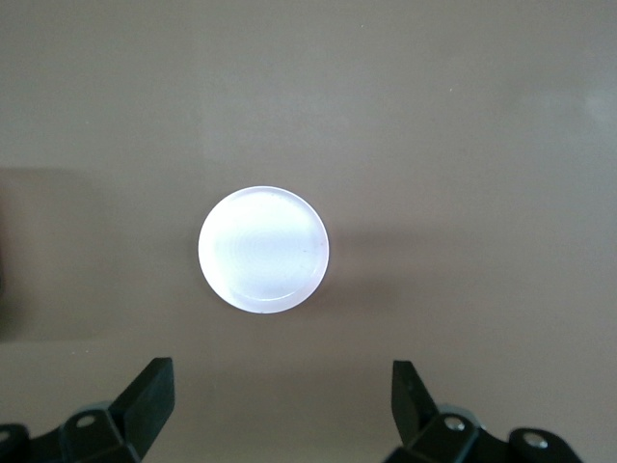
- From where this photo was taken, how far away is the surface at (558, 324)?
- 58.1 cm.
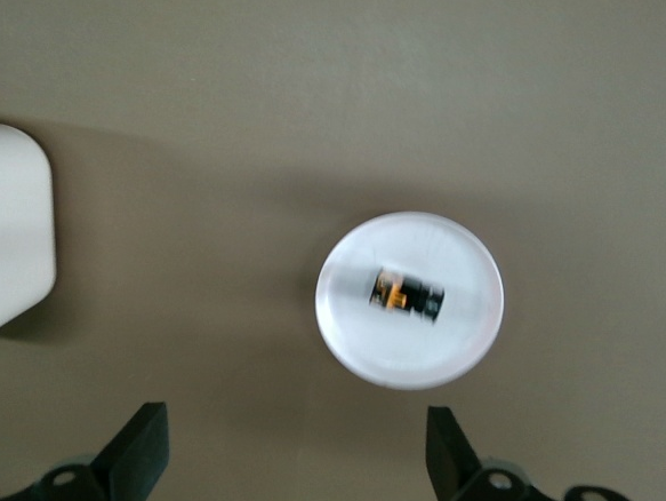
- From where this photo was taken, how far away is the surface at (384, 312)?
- 46.3 cm.
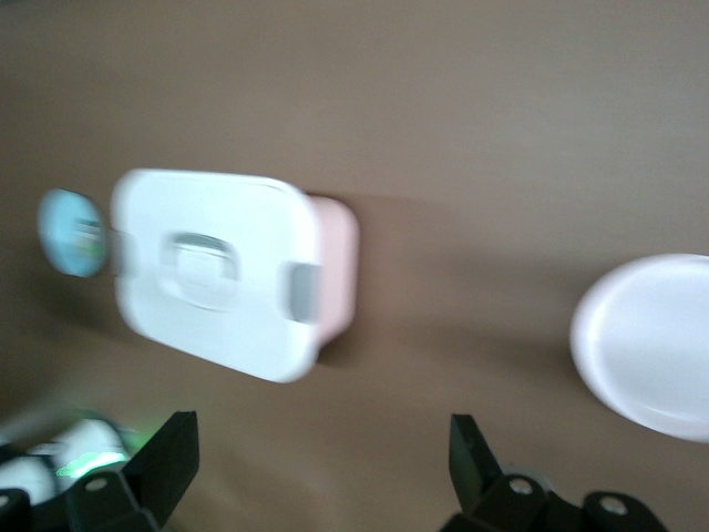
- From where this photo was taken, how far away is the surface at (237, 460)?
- 79.9 cm.
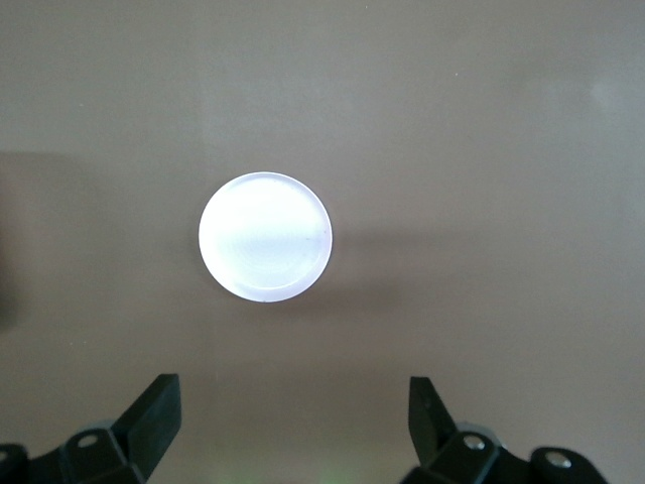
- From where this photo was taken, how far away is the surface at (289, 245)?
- 56.5 cm.
